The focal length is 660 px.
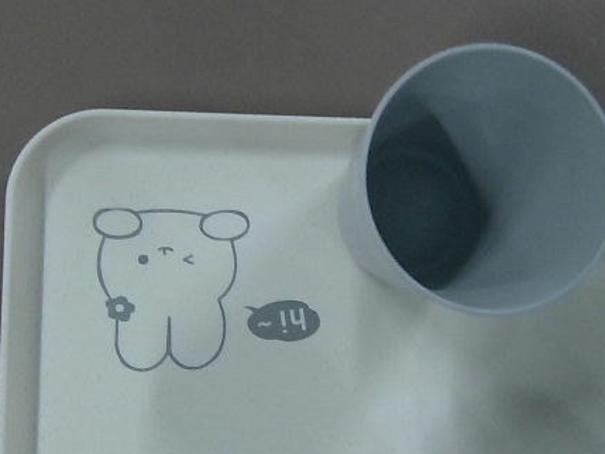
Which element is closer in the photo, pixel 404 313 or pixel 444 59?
pixel 444 59

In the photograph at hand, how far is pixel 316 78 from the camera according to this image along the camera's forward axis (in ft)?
0.892

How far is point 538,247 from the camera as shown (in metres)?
0.216

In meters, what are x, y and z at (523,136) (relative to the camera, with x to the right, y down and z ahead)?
(0.073, -0.030, 0.223)

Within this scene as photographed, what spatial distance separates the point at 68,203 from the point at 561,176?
176mm

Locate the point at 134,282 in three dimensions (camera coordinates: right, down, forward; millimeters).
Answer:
(-65, 21, 249)

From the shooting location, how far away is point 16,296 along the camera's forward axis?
23.8 cm

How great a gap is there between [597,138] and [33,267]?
0.197 m

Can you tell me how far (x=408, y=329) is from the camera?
264mm

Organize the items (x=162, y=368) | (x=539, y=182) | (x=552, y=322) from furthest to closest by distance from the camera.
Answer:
1. (x=552, y=322)
2. (x=162, y=368)
3. (x=539, y=182)

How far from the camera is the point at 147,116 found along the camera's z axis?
248 mm

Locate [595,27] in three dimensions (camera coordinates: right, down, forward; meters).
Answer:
(0.127, -0.086, 0.293)

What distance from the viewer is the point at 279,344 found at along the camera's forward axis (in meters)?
0.255

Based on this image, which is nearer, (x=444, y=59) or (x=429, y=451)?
(x=444, y=59)

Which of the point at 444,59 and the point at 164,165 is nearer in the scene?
the point at 444,59

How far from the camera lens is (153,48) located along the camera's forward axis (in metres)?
0.263

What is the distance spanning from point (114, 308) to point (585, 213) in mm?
167

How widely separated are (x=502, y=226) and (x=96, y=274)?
0.503ft

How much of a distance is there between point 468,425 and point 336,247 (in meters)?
0.089

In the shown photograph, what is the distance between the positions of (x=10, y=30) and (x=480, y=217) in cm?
19.8

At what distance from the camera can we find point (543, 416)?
0.268 m

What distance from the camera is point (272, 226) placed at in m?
0.260

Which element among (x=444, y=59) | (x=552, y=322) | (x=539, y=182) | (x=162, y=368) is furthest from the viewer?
(x=552, y=322)
